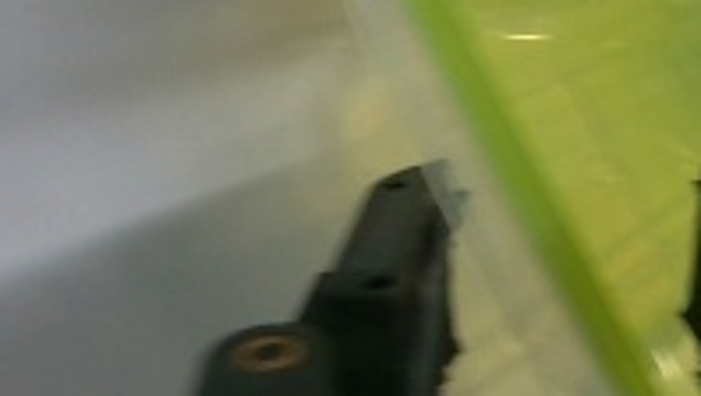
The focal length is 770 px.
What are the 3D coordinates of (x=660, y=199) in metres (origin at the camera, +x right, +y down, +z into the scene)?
(0.069, 0.000, 0.162)

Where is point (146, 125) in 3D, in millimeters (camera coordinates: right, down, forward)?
(-31, -11, 129)

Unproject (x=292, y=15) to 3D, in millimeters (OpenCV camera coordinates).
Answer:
(-10, -34, 148)

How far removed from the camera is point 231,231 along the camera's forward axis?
0.129 metres

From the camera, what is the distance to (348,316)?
0.076 metres

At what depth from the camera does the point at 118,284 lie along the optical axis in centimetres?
11.9

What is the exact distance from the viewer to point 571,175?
6.11 inches

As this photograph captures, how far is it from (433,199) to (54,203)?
0.056m

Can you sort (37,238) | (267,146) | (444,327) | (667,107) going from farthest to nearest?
(667,107) → (267,146) → (37,238) → (444,327)

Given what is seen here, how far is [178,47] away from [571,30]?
82 millimetres

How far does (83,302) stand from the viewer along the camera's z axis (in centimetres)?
11.6

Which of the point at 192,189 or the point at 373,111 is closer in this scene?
the point at 192,189

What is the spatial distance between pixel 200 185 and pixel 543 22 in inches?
3.18

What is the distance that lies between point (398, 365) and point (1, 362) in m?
0.060

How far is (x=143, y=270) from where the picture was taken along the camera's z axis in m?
0.121

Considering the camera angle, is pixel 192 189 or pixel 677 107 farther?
pixel 677 107

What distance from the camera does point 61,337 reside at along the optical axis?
0.372 ft

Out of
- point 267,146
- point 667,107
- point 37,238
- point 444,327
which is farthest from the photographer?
point 667,107

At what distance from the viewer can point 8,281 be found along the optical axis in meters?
0.113

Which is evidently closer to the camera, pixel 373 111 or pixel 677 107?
pixel 373 111

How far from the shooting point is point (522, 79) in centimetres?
15.7

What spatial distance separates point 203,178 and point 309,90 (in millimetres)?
27

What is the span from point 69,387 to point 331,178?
2.09 inches
